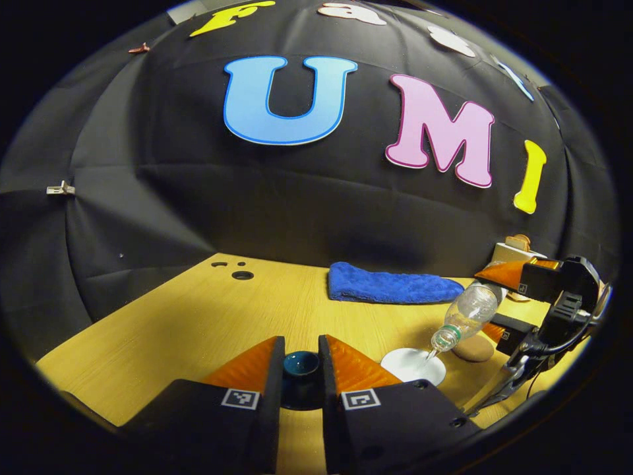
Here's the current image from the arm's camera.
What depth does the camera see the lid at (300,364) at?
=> About 11.0 cm.
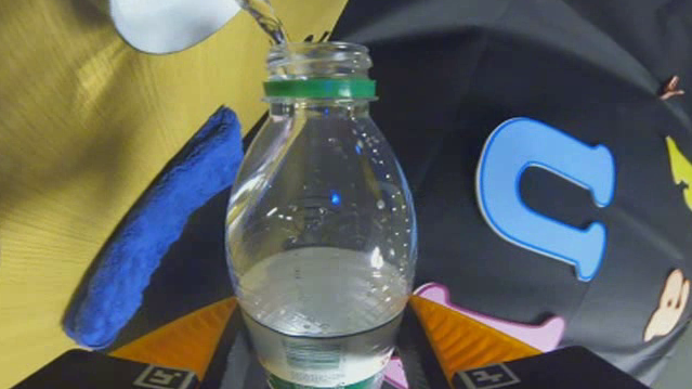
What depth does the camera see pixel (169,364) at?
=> About 7.7 cm.
